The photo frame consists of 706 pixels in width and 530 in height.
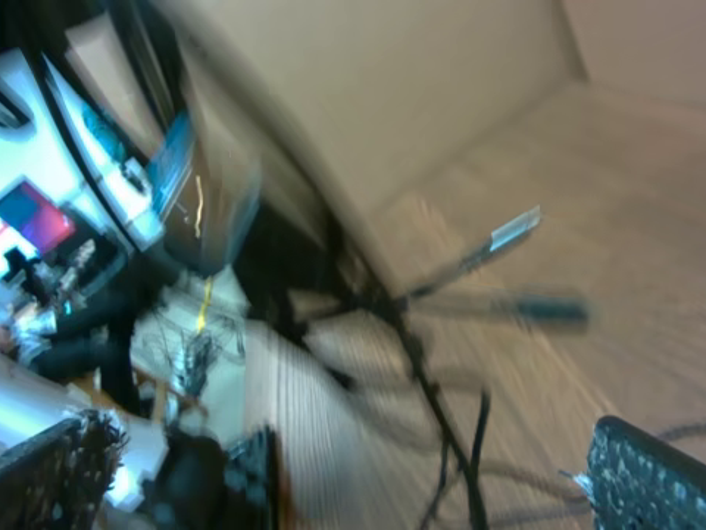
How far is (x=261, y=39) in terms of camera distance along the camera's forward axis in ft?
2.680

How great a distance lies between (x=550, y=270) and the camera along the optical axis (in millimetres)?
587

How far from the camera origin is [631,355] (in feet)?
1.465

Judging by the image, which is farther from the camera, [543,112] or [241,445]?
[543,112]

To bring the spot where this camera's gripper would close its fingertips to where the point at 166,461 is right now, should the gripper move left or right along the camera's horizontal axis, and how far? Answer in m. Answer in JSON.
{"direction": "left", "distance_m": 0.172}

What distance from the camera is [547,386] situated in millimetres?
473

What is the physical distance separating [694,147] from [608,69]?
27.6 cm

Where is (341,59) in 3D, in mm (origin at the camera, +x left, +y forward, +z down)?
(19, 855, -370)

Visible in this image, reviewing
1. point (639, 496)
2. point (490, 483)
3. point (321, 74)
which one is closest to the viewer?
point (639, 496)

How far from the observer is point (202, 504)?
441mm

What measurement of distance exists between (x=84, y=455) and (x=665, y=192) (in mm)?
666

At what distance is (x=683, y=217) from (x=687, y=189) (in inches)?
2.03

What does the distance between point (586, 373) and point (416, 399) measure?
0.187 metres

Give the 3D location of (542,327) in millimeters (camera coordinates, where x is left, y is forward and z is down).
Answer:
(-211, 529, 70)

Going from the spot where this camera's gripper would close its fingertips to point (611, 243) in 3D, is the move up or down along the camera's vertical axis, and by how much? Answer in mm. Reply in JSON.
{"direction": "up", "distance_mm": 60}

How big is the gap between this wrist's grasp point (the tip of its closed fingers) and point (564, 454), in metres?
0.391

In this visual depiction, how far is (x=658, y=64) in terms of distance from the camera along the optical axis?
690mm

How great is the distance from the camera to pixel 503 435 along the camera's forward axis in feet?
1.510

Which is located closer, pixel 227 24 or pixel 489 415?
pixel 489 415

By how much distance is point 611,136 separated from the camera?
72.4 centimetres

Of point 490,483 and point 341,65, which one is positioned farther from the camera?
point 341,65

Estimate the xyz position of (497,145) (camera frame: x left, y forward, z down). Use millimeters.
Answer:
(-277, 905, -229)

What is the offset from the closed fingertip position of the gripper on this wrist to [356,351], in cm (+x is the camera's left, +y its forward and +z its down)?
(-0.5, 59.1, 8.9)

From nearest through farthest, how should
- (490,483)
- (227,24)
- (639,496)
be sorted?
1. (639,496)
2. (490,483)
3. (227,24)

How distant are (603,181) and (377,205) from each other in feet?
1.469

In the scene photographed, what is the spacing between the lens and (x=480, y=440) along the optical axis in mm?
470

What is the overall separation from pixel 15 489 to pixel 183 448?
0.430 metres
